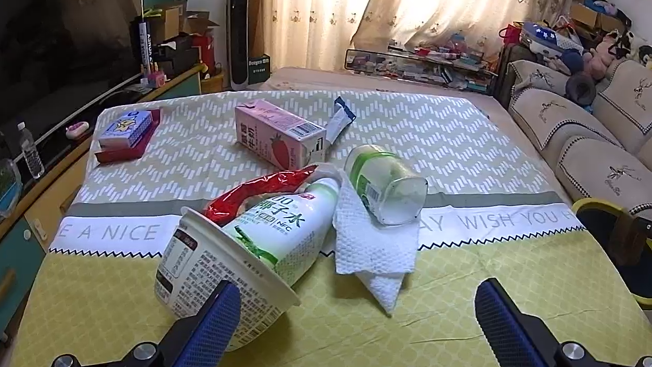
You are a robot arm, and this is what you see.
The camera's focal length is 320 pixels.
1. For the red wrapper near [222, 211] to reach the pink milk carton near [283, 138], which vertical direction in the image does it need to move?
up
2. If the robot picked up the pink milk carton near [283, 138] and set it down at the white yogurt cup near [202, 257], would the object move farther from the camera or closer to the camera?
closer
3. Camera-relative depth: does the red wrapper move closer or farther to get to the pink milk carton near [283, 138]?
farther
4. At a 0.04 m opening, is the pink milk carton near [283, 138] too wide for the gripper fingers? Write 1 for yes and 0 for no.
1
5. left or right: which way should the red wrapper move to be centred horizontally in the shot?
right
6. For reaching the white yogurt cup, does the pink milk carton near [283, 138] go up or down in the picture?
down
